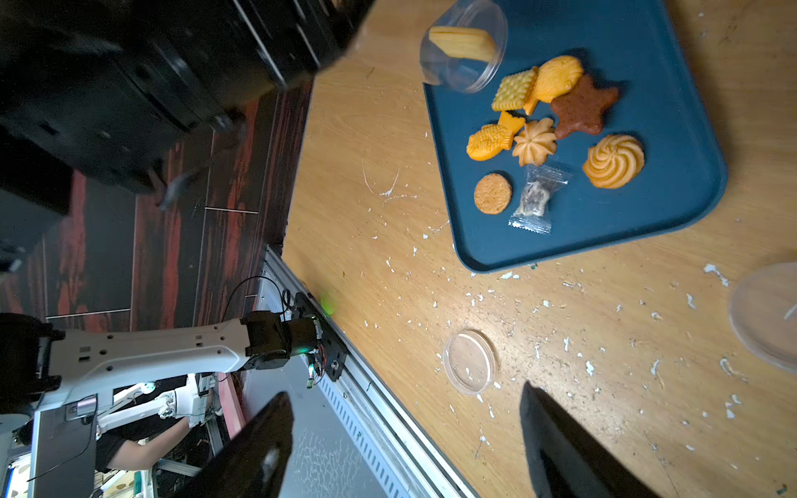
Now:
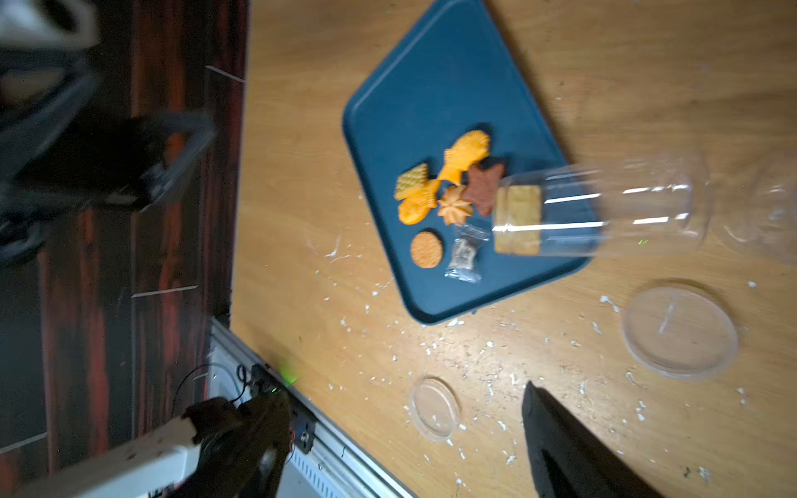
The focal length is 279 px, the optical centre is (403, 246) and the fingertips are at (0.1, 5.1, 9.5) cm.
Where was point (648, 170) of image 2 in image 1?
out of view
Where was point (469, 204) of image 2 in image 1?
[552, 140]
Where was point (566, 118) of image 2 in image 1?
[708, 41]
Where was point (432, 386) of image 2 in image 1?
[471, 339]
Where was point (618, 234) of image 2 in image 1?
[750, 190]
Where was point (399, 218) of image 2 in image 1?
[467, 151]
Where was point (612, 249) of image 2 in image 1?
[735, 208]
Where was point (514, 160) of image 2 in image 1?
[630, 89]
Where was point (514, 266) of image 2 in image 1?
[595, 218]
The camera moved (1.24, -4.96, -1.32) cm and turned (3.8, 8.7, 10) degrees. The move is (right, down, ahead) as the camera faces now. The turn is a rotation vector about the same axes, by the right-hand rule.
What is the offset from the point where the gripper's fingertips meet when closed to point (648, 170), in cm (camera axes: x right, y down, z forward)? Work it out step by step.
Same point in image 1: out of view, so can't triangulate
Depth by eye ~ 22.2 cm
Right of the camera ~ 19.6 cm
Down from the camera ~ -5.6 cm
Offset = (right, down, depth) - fingertips = (19.6, -5.6, 22.2) - (0.1, 5.1, 9.5) = (19.5, -10.7, 12.7) cm
If I closed now, would that point be between the fingertips? no
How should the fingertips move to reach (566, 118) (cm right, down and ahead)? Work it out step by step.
Same point in image 1: (708, 41)
Lens distortion: small
Corrected for the turn = (708, 41) rotated by (-3.8, -8.7, -10) degrees = (587, 53)
Disparity in y = 53 - 118 = -65 px
Pixels from centre = 53 - 246 = -193 px
Depth = (focal length * move down - pixels from centre * move ahead) / disparity = (279 * (-4.96) - (-193) * (-1.32)) / (-65) = (-1383.84 - 254.76) / (-65) = -1638.6 / (-65) = 25.2 cm
Right of the camera ~ 14.8 cm
Down from the camera ~ -10.8 cm
Offset = (right, down, depth) - fingertips = (14.8, -10.8, 25.2) - (0.1, 5.1, 9.5) = (14.7, -15.9, 15.7) cm
If I closed now, would that point be between the fingertips? no
